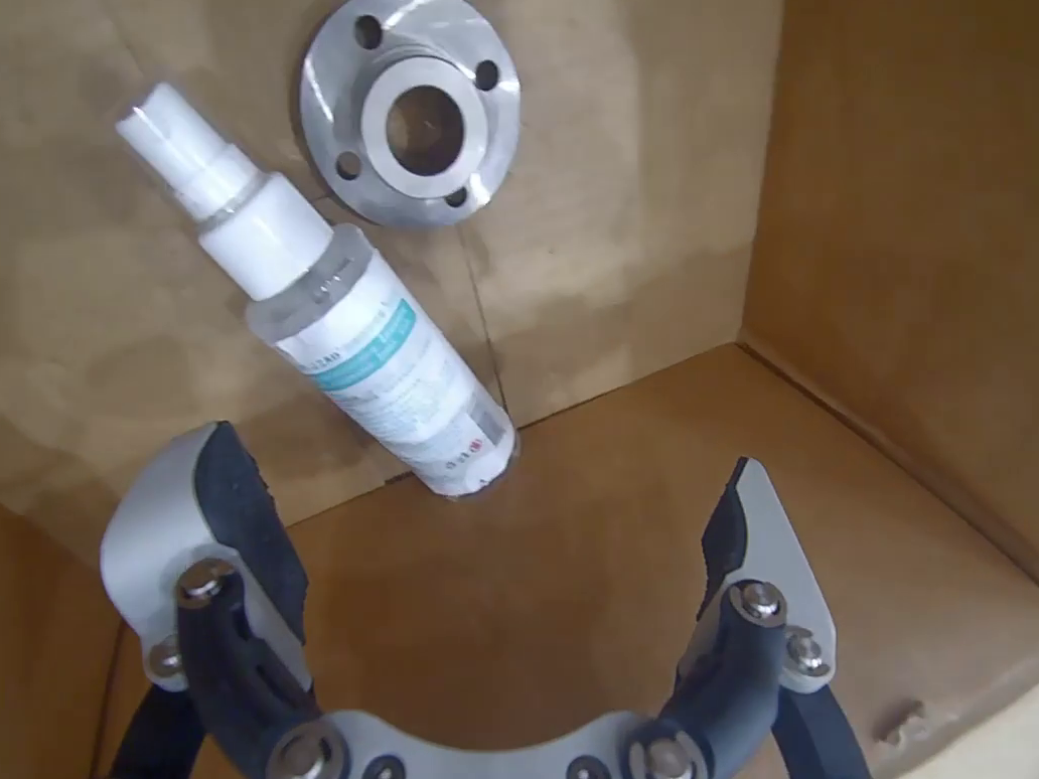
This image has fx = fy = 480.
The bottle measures 3.7 cm across.
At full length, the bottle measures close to 14.7 cm.
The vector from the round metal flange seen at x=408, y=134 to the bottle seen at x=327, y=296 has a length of 5.4 cm.
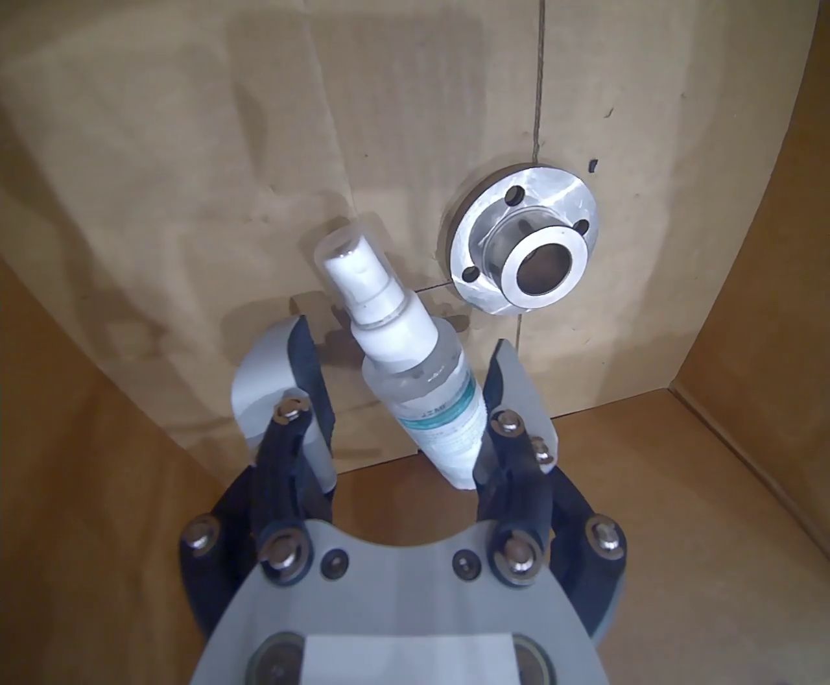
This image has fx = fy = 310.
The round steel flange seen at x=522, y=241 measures 6.2 cm across.
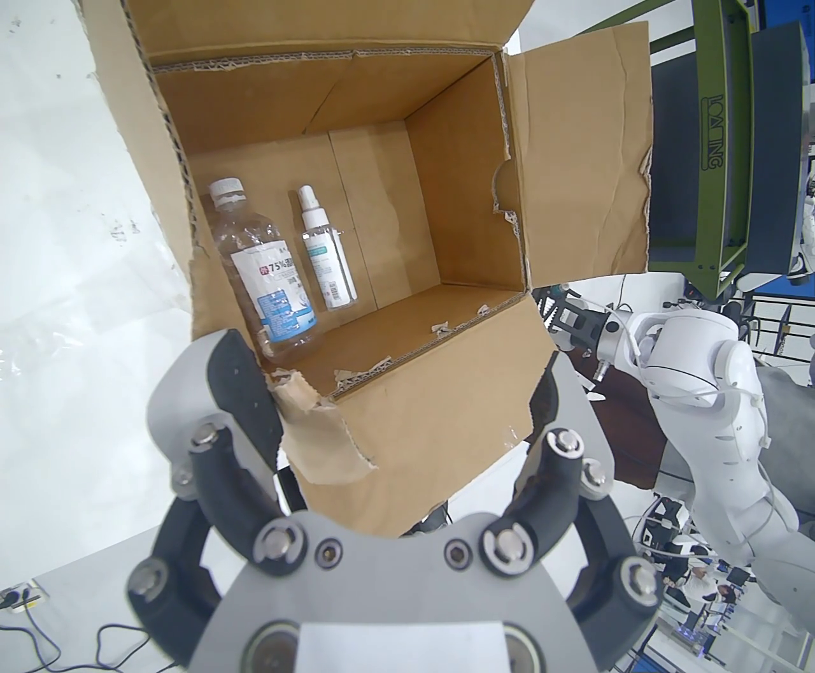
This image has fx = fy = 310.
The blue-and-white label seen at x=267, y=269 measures 4.8 cm across.
